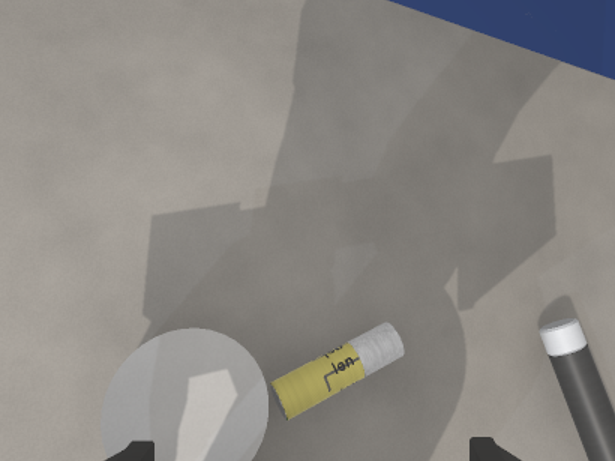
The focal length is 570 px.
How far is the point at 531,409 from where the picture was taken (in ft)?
0.788

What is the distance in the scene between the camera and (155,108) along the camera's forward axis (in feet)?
0.753

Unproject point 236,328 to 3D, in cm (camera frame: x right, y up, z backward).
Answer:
(-2.6, -3.6, -22.1)

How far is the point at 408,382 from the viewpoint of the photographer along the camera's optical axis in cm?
23.1

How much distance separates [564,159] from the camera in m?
0.267

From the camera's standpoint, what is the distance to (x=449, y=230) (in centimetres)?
24.7

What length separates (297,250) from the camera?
23.1 centimetres

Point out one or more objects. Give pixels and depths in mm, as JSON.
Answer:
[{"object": "battery", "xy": [336, 370], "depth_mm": 212}, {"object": "cylinder", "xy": [188, 410], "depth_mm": 173}, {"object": "marker", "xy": [599, 428], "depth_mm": 228}]

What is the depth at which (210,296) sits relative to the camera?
0.725ft

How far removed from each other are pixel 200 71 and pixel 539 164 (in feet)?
0.525

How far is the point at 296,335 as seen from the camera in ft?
0.738

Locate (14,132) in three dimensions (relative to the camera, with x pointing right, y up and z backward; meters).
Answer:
(-0.107, 0.036, -0.217)
